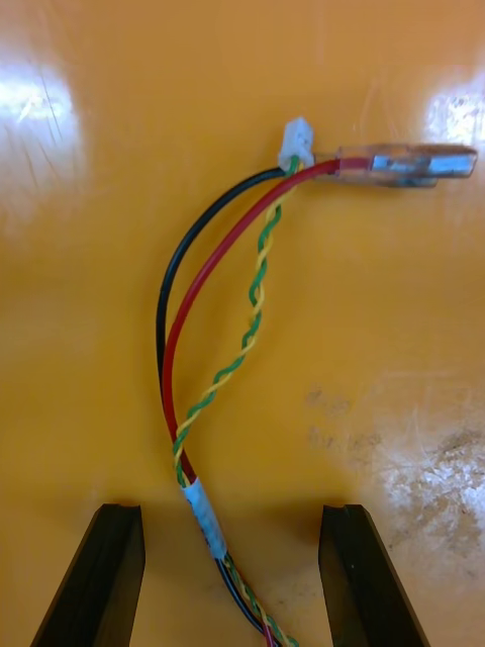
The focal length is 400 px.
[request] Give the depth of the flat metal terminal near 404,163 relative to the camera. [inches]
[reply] 2.8
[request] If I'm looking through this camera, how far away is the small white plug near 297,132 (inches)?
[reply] 2.9
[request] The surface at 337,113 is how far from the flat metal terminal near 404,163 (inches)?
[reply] 0.6
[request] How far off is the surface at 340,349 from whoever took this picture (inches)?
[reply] 3.5
